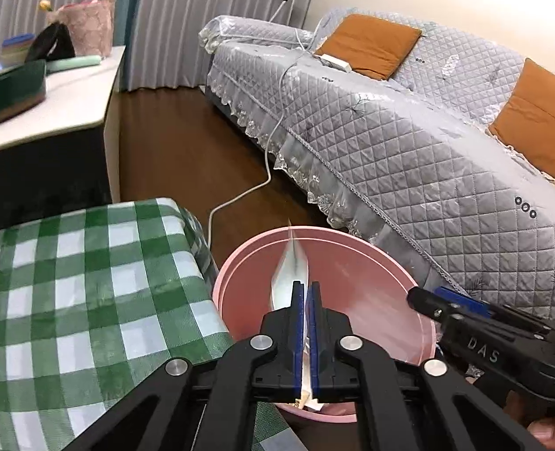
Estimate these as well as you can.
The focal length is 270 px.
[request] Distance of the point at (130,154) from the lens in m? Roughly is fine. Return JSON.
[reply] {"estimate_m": 0.98}
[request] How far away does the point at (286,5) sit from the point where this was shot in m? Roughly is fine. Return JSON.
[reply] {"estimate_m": 1.58}
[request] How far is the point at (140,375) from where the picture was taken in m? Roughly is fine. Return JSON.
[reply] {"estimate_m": 0.15}
